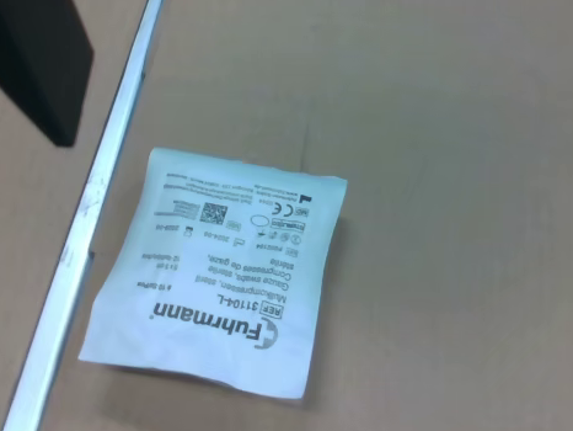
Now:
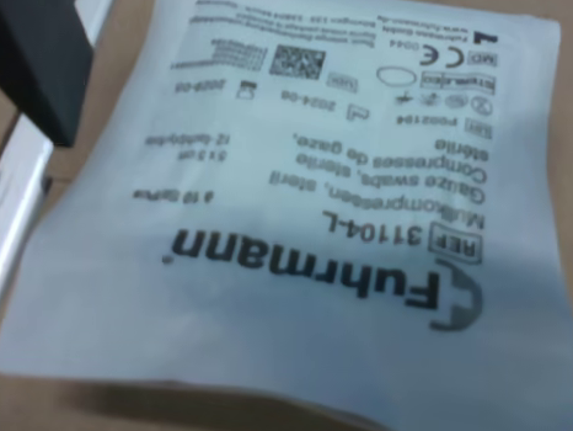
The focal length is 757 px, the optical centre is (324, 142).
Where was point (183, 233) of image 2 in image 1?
[158, 304]
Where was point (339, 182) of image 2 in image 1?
[226, 280]
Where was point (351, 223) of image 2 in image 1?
[229, 299]
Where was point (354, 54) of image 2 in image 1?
[241, 208]
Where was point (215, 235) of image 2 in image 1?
[171, 306]
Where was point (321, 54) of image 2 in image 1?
[225, 208]
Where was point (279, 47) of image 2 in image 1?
[205, 204]
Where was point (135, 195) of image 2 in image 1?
[138, 284]
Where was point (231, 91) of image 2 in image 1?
[181, 232]
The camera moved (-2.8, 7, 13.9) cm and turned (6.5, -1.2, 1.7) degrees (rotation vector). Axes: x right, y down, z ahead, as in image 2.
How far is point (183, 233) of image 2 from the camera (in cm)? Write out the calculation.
In image 1: (158, 304)
Lens distortion: small
Without the rotation = (158, 304) rotated by (-6.5, 1.2, -1.7) degrees = (176, 400)
Parallax in y = 400 - 233 = 167 px
Pixels from centre = 400 - 142 = 258 px
Depth = (focal length * move down - pixels from centre * move ahead) / parallax = (757 * 7 - 258 * 13.9) / 167 = (5299 - 3586.2) / 167 = 1712.8 / 167 = 10.3 cm
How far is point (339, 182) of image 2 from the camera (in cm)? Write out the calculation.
In image 1: (226, 280)
Lens distortion: small
Without the rotation = (226, 280) rotated by (-6.5, 1.2, -1.7) degrees = (245, 373)
Parallax in y = 373 - 182 = 191 px
Pixels from centre = 373 - 142 = 231 px
Depth = (focal length * move down - pixels from centre * move ahead) / parallax = (757 * 7 - 231 * 13.9) / 191 = (5299 - 3210.9) / 191 = 2088.1 / 191 = 10.9 cm
